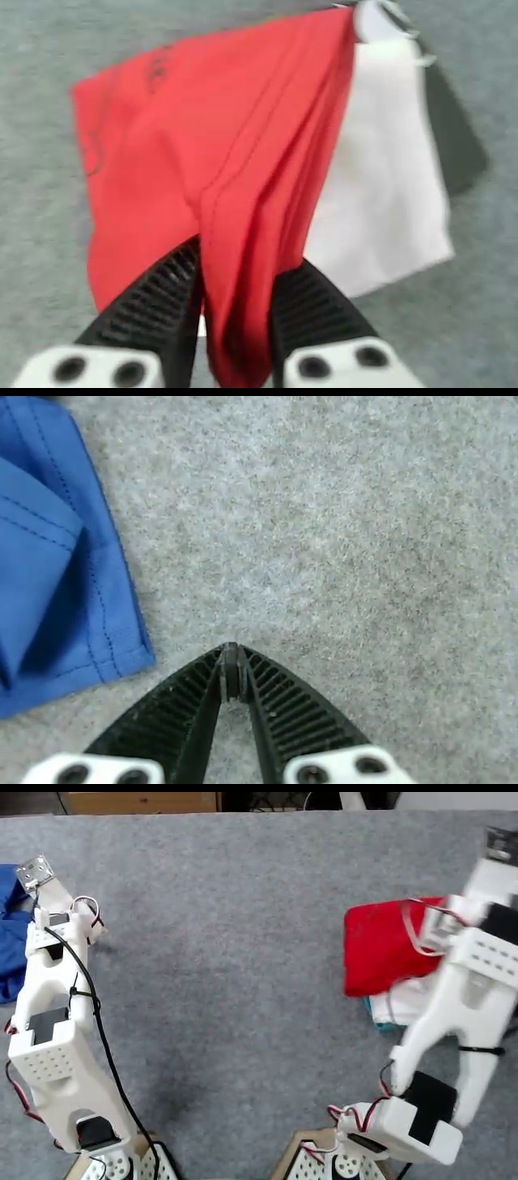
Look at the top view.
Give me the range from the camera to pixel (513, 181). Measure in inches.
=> That's 9.9 inches.
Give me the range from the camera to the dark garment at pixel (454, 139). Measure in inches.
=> That's 9.7 inches.
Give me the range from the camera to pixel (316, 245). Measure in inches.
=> That's 8.2 inches.
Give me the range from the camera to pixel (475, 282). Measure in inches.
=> That's 10.0 inches.
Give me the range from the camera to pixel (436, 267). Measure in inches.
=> That's 9.9 inches.
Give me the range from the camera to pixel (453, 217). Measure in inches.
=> That's 10.0 inches.
